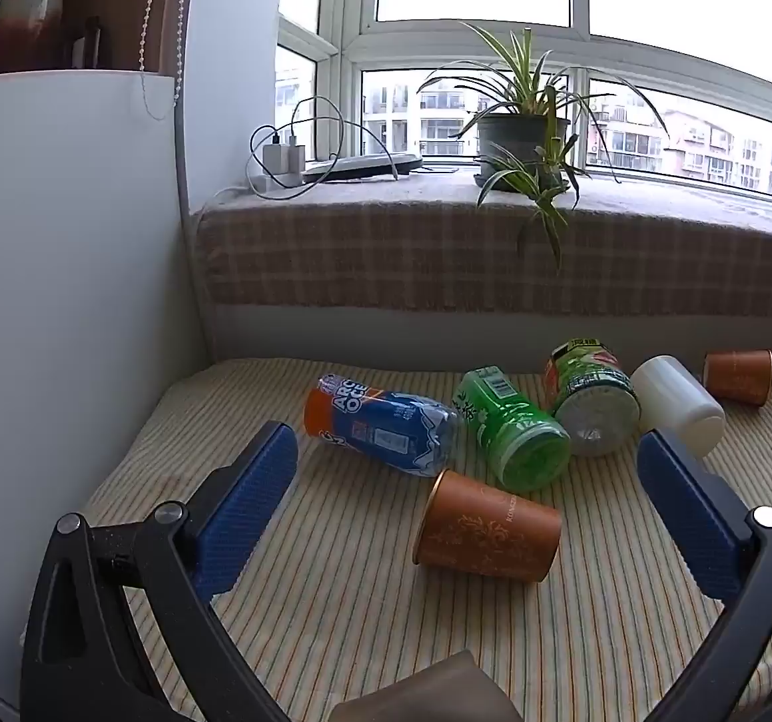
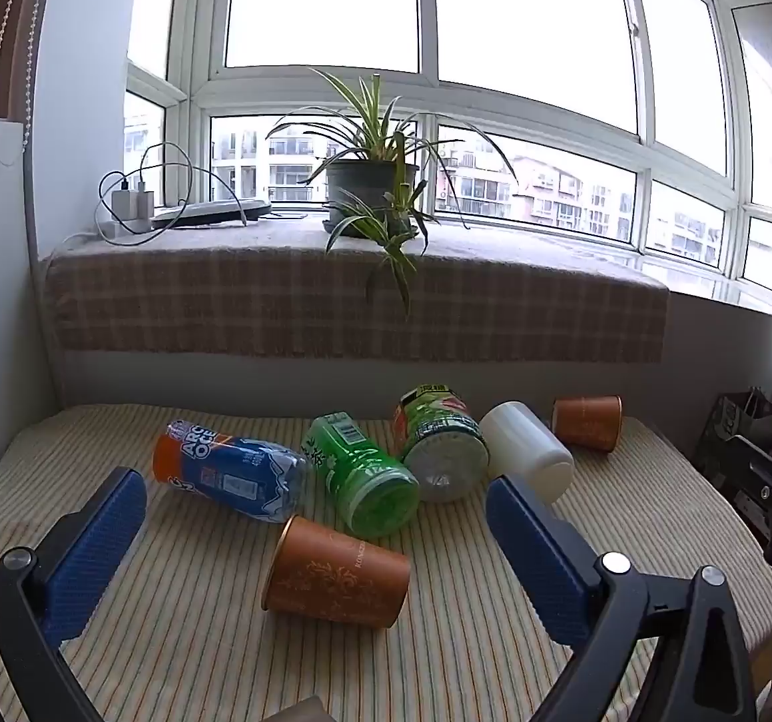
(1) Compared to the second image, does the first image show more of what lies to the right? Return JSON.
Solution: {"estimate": "no"}
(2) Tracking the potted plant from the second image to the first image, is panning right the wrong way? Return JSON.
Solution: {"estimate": "no"}
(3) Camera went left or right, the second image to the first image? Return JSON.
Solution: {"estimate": "left"}
